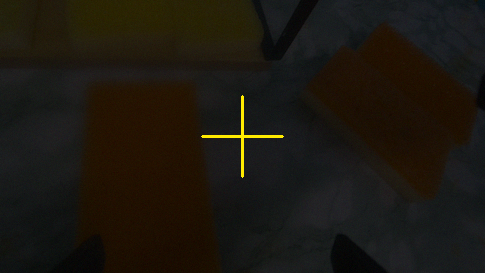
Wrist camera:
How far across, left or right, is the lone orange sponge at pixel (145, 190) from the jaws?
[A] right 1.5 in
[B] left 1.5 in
B
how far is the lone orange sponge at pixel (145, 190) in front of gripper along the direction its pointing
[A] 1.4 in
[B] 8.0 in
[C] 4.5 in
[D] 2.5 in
A
